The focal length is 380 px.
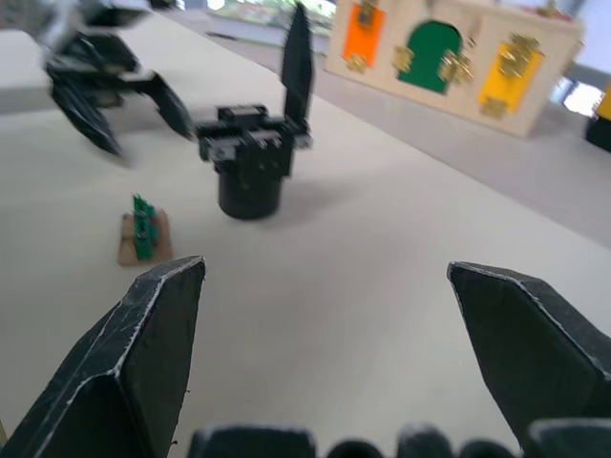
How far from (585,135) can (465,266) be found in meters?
0.520

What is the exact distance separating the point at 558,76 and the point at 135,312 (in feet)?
1.699

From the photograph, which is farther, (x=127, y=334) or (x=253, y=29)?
(x=253, y=29)

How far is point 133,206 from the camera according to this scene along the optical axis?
0.243 m

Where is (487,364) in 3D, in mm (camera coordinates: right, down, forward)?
(42, 31, 87)

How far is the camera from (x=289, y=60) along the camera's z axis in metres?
0.235

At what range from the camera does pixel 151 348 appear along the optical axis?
2.62 inches

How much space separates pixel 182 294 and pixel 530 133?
1.785 feet

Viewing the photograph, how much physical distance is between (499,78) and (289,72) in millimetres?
338

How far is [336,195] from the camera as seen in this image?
1.013 ft

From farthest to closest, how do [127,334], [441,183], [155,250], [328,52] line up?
1. [328,52]
2. [441,183]
3. [155,250]
4. [127,334]

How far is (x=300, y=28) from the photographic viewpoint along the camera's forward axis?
0.221m

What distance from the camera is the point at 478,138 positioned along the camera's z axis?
0.450m

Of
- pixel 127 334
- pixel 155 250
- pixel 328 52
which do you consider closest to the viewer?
pixel 127 334

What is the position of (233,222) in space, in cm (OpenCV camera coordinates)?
(-5.2, -0.5, 26.7)

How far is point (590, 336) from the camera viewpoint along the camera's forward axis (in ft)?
0.204

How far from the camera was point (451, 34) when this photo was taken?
46.0 centimetres

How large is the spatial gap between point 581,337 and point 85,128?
325 millimetres

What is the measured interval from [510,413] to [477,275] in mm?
30

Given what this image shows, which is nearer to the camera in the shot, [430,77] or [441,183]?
[441,183]

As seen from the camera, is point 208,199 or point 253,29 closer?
point 208,199

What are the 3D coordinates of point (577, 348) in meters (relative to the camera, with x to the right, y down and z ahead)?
(0.044, 0.019, 0.060)

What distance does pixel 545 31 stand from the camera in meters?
0.412
